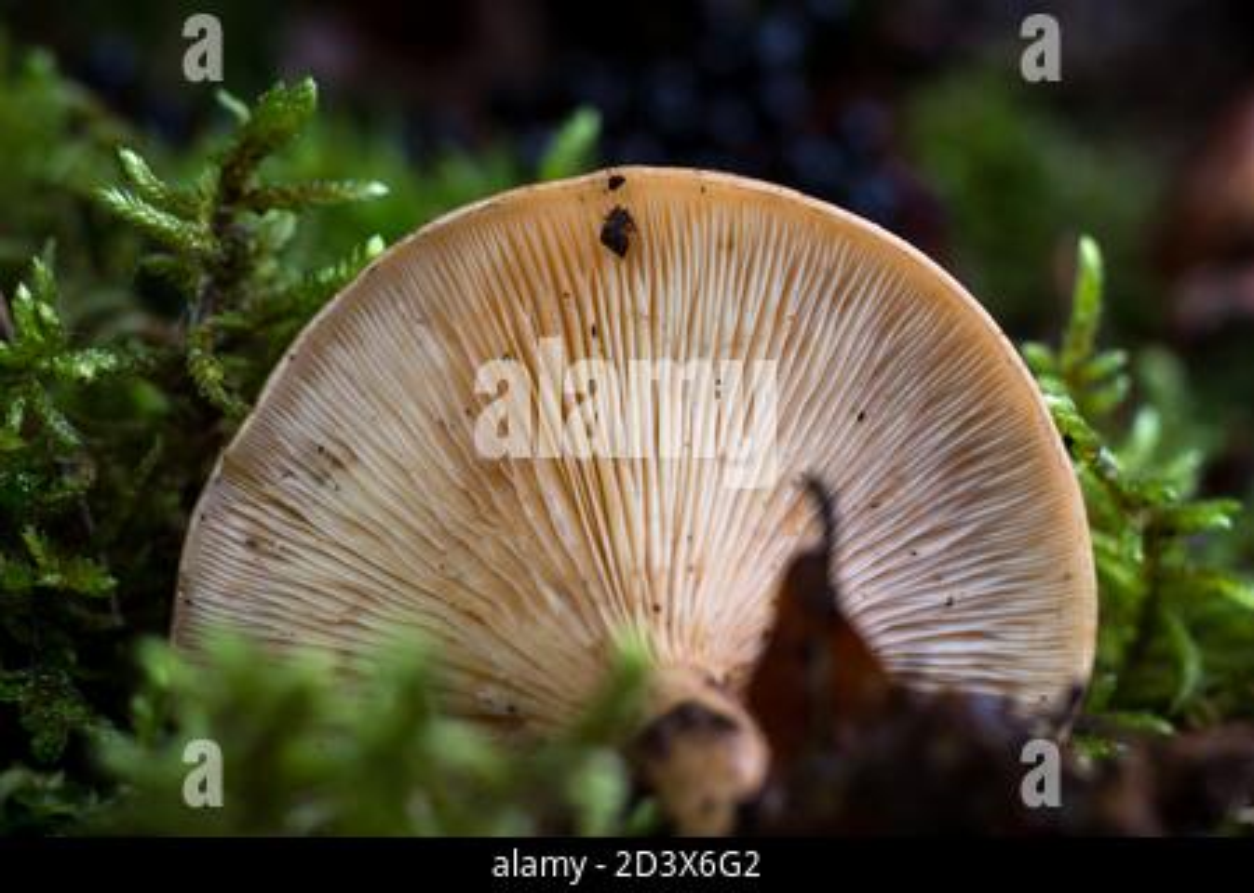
To fit around the mushroom stem at (699, 752), the fingers should spread 1 cm.
Lengthwise, the mushroom cap at (652, 528) comes in at around 7 cm.
Between the mushroom stem at (699, 752) and the mushroom cap at (652, 528), the distance is 2 cm.
Relative to the camera, the mushroom stem at (699, 752) sits at a depth of 18 cm.
